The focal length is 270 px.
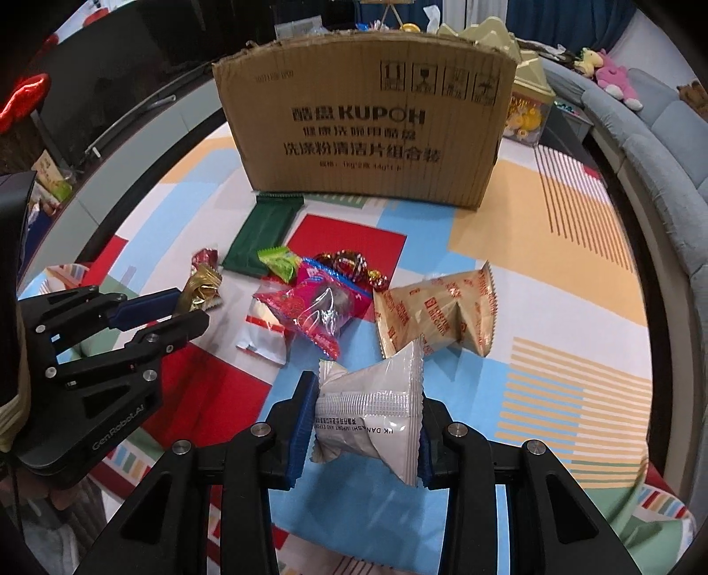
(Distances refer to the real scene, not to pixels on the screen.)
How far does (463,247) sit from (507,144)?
0.780ft

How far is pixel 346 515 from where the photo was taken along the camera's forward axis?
0.13m

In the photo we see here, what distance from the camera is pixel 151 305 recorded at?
138 mm

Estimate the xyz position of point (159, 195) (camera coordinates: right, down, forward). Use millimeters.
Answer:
(-300, -165, 306)

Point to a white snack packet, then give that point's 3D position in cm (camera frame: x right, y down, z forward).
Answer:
(372, 412), at (0.5, 3.5, 8.5)

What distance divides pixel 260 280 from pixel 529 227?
0.26 meters

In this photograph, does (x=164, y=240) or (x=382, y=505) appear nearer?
(x=382, y=505)

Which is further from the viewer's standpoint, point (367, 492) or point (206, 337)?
point (206, 337)

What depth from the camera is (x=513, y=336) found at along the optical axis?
0.18 metres

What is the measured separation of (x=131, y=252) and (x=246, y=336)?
9.23 inches

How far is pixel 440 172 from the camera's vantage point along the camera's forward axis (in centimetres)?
20.1

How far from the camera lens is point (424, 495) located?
0.437 feet

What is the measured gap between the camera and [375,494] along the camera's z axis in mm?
136

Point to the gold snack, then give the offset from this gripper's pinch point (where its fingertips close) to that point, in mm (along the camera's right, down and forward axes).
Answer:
(202, 285), offset (-101, -48, 26)

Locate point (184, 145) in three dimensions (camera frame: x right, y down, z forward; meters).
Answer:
(-0.875, -0.802, 0.998)

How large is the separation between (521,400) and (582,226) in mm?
224

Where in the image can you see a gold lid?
(532, 77)

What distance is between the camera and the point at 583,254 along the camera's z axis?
0.679 feet

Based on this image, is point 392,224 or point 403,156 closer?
point 403,156

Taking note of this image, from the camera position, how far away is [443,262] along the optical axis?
20.9cm
